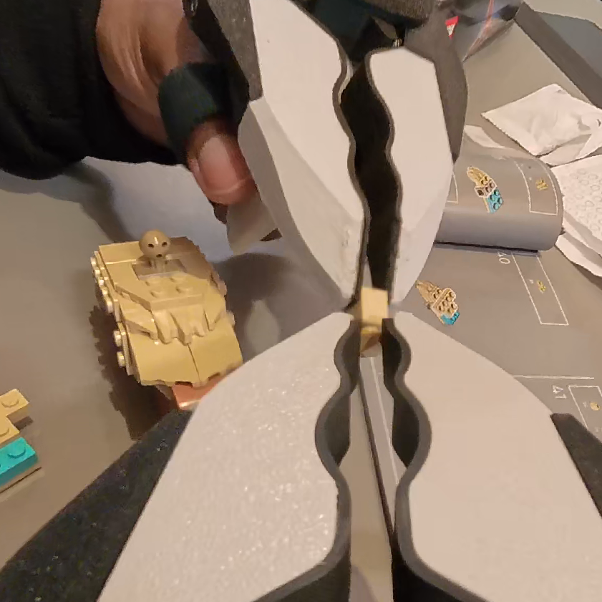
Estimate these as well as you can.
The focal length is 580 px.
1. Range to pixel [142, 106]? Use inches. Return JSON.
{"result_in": 9.4}
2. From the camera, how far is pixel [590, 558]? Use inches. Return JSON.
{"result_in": 2.6}
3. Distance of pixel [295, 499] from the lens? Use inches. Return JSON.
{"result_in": 3.1}
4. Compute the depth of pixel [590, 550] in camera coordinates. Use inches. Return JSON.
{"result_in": 2.6}
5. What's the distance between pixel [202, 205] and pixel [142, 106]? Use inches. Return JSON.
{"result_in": 3.3}
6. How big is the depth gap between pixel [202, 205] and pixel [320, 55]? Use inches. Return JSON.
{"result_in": 5.8}
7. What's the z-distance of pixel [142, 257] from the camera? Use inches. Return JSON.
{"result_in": 8.6}
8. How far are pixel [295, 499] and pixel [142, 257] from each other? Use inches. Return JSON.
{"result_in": 6.1}
